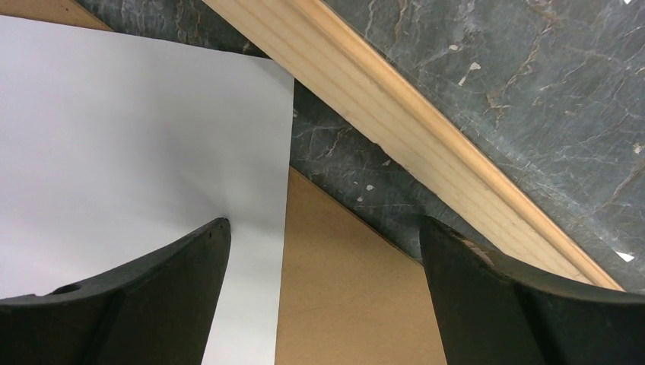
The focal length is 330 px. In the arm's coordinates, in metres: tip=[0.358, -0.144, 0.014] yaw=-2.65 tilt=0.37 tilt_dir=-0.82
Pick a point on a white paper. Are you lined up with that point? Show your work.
White paper: pixel (146, 121)
Where the gripper would land: (323, 223)
Offset right in the image: about -0.070 m
Offset up in the image: about 0.048 m
Image right, in the arm's axes = (cos(yaw), sin(yaw)) = (cos(-2.65), sin(-2.65)) = (-0.882, -0.472)
Image up, in the arm's axes = (-sin(yaw), cos(yaw)) = (0.472, -0.882)
Move = offset right * image right + offset up * image up = -0.070 * (-0.882, -0.472) + 0.048 * (0.472, -0.882) = (0.084, -0.009) m
New position = tip + move = (0.358, -0.144) + (0.084, -0.009) = (0.442, -0.153) m
Length of the move = sqrt(0.084^2 + (-0.009)^2) = 0.084 m
Lined up (within 0.02 m)? 0.084 >= 0.02, so no
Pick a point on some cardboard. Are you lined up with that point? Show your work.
Cardboard: pixel (357, 313)
Where the gripper would land: (323, 223)
Offset right in the image: about 0.017 m
Offset up in the image: about -0.063 m
Image right, in the arm's axes = (cos(yaw), sin(yaw)) = (cos(-2.65), sin(-2.65)) = (-0.882, -0.472)
Image up, in the arm's axes = (-sin(yaw), cos(yaw)) = (0.472, -0.882)
Move = offset right * image right + offset up * image up = 0.017 * (-0.882, -0.472) + (-0.063) * (0.472, -0.882) = (-0.045, 0.048) m
New position = tip + move = (0.358, -0.144) + (-0.045, 0.048) = (0.313, -0.096) m
Length of the move = sqrt((-0.045)^2 + 0.048^2) = 0.066 m
Lined up (within 0.02 m)? 0.066 >= 0.02, so no
